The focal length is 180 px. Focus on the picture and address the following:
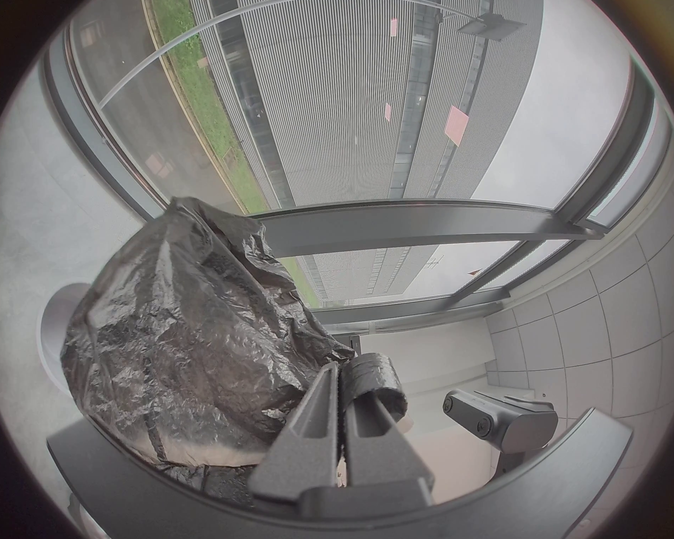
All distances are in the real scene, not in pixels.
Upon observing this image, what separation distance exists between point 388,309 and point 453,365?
4.713ft

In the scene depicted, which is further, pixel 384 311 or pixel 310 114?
pixel 384 311

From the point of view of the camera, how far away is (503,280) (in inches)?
66.70

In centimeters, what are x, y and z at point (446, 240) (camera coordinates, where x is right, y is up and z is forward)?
(40.2, 10.9, 61.3)

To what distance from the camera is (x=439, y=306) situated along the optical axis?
6.429 ft

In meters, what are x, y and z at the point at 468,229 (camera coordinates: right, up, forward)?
(0.496, 0.151, 0.598)

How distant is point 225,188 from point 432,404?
3.229 meters

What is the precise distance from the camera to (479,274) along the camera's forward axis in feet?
4.601

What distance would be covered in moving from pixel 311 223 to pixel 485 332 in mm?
3111

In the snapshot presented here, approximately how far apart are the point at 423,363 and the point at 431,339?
1.155 ft

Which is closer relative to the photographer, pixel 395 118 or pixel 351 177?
pixel 395 118

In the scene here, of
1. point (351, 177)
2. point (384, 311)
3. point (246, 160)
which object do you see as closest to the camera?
point (246, 160)

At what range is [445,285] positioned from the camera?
1.618m

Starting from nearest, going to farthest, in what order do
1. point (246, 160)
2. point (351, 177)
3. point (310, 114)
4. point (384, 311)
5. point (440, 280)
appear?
1. point (310, 114)
2. point (246, 160)
3. point (351, 177)
4. point (440, 280)
5. point (384, 311)

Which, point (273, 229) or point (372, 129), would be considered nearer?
point (372, 129)

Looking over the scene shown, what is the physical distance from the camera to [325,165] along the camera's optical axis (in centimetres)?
52.2

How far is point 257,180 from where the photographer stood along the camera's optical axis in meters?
0.536

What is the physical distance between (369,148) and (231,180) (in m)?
0.448

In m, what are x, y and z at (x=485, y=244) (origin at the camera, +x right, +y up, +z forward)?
(0.953, 0.165, 0.977)

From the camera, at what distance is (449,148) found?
472 mm

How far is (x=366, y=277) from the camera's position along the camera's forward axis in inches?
52.48

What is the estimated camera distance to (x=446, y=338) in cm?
225.1

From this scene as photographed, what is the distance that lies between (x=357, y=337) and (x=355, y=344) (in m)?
0.086
